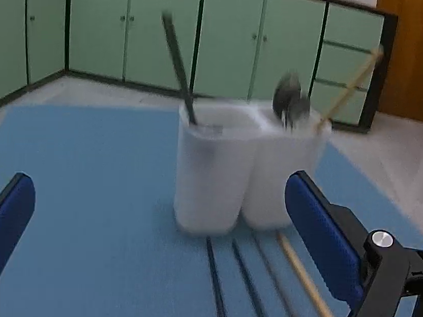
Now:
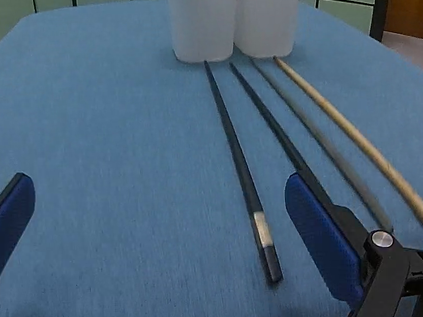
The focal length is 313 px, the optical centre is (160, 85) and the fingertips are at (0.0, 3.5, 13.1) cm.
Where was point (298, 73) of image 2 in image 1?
[298, 257]
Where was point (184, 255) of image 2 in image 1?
out of view
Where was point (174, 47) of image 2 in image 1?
[176, 210]
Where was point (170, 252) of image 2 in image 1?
out of view
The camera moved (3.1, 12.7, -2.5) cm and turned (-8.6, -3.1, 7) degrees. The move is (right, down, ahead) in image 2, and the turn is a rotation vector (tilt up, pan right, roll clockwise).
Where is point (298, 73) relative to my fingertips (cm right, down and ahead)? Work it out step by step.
Match in image 1: (298, 257)
Lens distortion: too large to triangulate
Depth by eye: about 30.3 cm
Right of the camera: about 14.4 cm
Down from the camera: about -1.3 cm
From the fingertips = (right, down, depth) - fingertips = (14.4, -1.3, 30.3) - (0.0, 3.5, 13.1) = (14.4, -4.8, 17.2) cm
Between the fingers? no
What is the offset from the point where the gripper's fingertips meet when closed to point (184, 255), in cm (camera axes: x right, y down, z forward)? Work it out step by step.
Match in image 1: out of view, so can't triangulate
Depth by eye: about 13.8 cm
Right of the camera: about 1.2 cm
Down from the camera: about 8.4 cm
From the fingertips = (right, down, depth) - fingertips = (1.2, 8.4, 13.8) - (0.0, 3.5, 13.1) = (1.2, 4.9, 0.7) cm
Between the fingers? no
